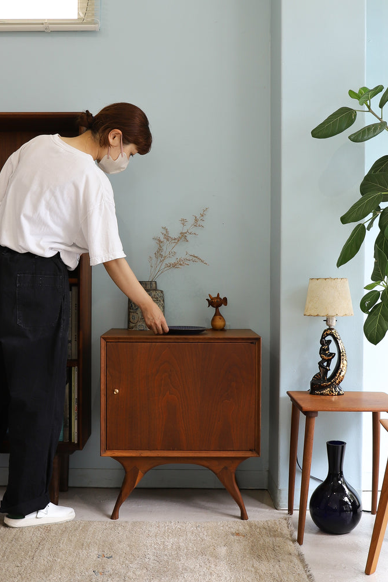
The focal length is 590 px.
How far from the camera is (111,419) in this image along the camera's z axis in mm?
2318

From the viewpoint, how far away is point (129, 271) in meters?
2.19

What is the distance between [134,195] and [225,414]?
1.14 m

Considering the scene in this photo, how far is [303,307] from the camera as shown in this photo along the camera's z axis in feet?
8.47

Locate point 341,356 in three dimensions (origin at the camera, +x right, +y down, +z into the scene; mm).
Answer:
(594, 265, 2384)

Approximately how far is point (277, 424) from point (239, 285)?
67 cm

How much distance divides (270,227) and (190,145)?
1.81ft

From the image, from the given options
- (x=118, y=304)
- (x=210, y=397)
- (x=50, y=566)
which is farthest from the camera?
(x=118, y=304)

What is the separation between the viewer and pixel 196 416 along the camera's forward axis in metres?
2.33

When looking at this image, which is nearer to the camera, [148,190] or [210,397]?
[210,397]

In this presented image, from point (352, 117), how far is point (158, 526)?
178cm

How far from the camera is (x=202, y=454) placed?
2.33 metres

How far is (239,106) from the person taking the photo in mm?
2818

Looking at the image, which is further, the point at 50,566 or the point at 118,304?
the point at 118,304

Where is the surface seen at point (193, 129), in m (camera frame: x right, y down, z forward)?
(0.00, -0.77, 2.81)

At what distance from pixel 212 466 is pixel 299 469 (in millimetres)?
447

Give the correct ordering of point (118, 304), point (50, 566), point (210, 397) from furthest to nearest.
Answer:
point (118, 304)
point (210, 397)
point (50, 566)

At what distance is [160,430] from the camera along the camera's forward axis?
233 cm

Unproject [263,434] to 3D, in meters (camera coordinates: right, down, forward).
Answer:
(0.33, 0.69, 2.83)

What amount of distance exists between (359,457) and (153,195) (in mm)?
1512

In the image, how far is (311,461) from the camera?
2.55 m

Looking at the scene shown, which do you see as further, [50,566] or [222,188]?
[222,188]

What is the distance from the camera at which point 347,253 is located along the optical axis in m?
2.28
